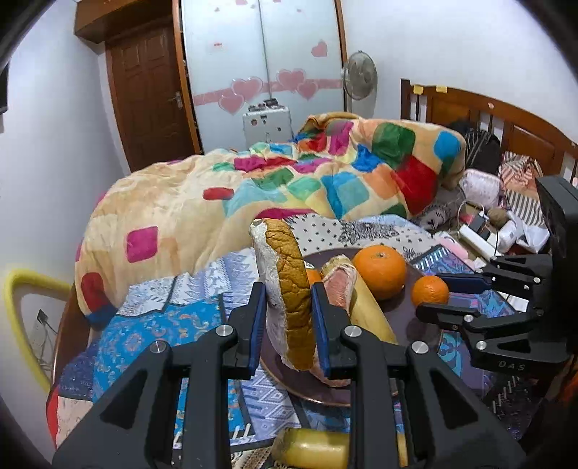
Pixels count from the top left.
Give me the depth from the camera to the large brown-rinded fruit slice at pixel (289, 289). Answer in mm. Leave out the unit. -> 106
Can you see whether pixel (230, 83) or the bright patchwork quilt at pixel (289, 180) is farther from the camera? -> pixel (230, 83)
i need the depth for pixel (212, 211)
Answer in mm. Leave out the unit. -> 482
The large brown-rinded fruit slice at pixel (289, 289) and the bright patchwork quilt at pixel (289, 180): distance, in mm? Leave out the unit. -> 518
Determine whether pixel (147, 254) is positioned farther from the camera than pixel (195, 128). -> No
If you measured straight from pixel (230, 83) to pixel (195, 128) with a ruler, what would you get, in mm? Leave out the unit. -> 498
